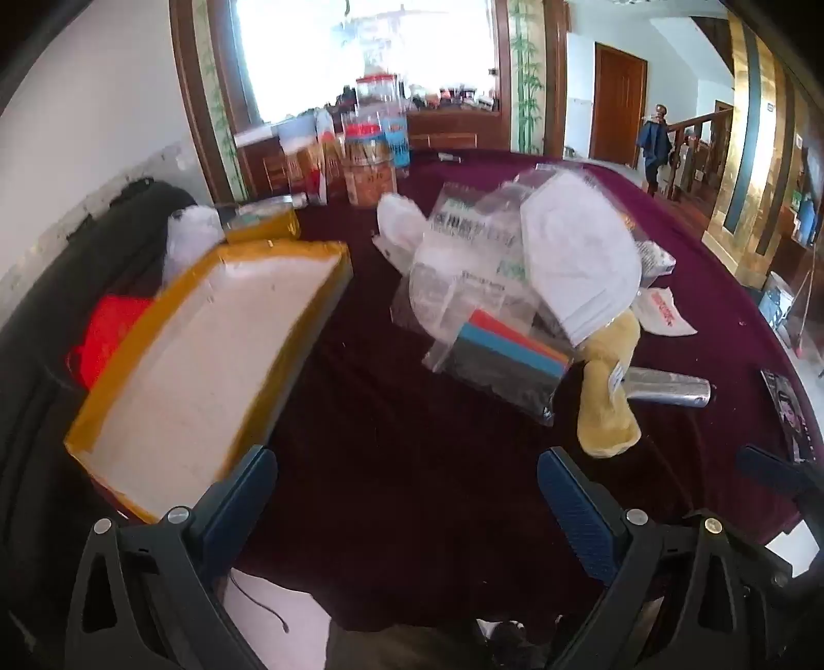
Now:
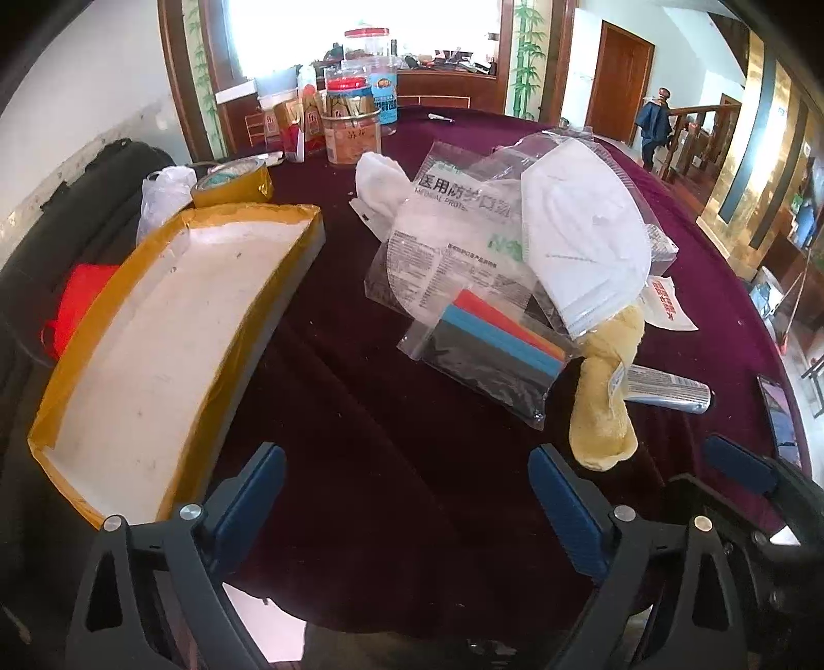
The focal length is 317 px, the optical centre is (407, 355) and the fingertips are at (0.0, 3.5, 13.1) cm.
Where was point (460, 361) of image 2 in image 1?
[476, 371]
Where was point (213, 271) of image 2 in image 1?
[250, 302]
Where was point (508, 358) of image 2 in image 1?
[518, 366]
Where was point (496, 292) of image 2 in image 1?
[506, 311]
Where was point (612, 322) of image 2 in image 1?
[609, 328]
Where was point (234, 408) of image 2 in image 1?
[275, 418]
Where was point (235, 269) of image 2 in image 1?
[271, 299]
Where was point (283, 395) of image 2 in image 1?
[322, 406]
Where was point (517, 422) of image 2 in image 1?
[528, 421]
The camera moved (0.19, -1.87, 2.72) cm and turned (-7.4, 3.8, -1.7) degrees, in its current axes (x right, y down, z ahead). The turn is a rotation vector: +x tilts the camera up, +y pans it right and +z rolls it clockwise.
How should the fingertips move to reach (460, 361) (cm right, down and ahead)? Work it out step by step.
In image 1: (476, 371)
Lens distortion: small
Corrected for the turn = (476, 371) rotated by (7.4, -3.8, 1.7) degrees = (454, 332)
Disparity in y = 332 − 361 = -29 px
Pixels from centre = 332 − 355 = -23 px
Depth = (focal length × move down − pixels from centre × move ahead) / disparity = (317 × (-1.87) − (-23) × 2.72) / (-29) = (-592.79 − (-62.56)) / (-29) = -530.23 / (-29) = 18.3 cm
Right of the camera = (x − centre x) × depth / focal length = (460 − 407) × 18.3 / 317 = 3.1 cm
Down from the camera = (y − centre y) × depth / focal length = (361 − 355) × 18.3 / 317 = 0.3 cm
From the fingertips = (right, down, depth) − fingertips = (3.1, 0.3, 18.3) − (0.0, 3.5, 13.1) = (3.1, -3.2, 5.2) cm
Between the fingers? no
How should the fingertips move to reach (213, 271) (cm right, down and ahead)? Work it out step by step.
In image 1: (250, 302)
Lens distortion: too large to triangulate
Depth ≈ 24.1 cm
Right of the camera ≈ -17.5 cm
Down from the camera ≈ -7.6 cm
From the fingertips = (right, down, depth) − fingertips = (-17.5, -7.6, 24.1) − (0.0, 3.5, 13.1) = (-17.5, -11.1, 11.0) cm
Between the fingers? no
